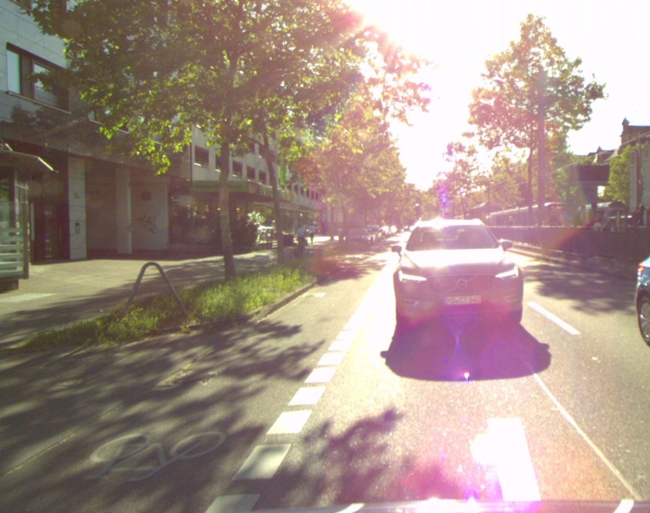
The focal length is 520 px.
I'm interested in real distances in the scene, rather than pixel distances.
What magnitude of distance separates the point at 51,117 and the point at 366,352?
18.1m

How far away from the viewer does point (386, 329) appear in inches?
344

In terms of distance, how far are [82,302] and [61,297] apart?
1.21m

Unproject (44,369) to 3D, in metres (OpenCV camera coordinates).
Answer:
(-3.19, 1.34, 7.37)

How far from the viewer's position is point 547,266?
1763cm

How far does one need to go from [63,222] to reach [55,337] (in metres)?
17.1

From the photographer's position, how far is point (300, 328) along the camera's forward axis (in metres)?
9.41

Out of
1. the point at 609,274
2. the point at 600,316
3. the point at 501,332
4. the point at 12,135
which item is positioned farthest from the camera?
the point at 12,135

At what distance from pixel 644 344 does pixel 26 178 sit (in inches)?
789

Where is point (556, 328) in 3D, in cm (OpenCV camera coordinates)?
(368, 116, 771)

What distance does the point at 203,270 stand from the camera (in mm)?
20189

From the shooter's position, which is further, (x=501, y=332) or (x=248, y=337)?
(x=248, y=337)

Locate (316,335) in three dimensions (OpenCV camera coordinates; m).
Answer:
(-0.03, 1.24, 8.62)

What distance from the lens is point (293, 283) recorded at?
1377cm

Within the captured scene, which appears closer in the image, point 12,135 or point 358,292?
point 358,292

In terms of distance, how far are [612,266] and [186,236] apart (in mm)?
24741

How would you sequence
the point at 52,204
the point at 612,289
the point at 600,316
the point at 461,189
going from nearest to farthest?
the point at 600,316 → the point at 612,289 → the point at 52,204 → the point at 461,189

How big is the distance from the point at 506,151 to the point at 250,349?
2643 centimetres

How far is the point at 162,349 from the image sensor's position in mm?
8258

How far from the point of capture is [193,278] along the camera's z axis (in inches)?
687

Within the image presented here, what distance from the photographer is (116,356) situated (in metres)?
7.68

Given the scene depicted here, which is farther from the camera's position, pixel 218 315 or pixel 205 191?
pixel 205 191

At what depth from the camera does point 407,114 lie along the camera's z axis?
510 inches
